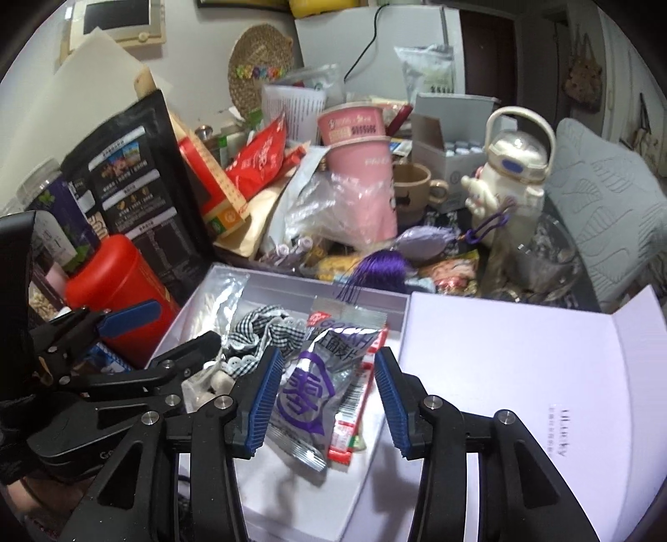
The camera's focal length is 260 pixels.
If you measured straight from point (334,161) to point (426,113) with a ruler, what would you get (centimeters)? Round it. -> approximately 20 cm
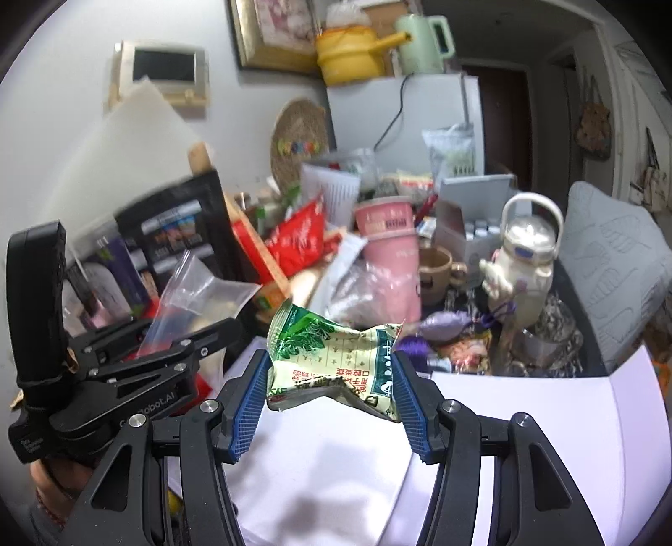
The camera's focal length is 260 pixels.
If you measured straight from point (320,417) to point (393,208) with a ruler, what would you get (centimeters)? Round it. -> approximately 27 cm
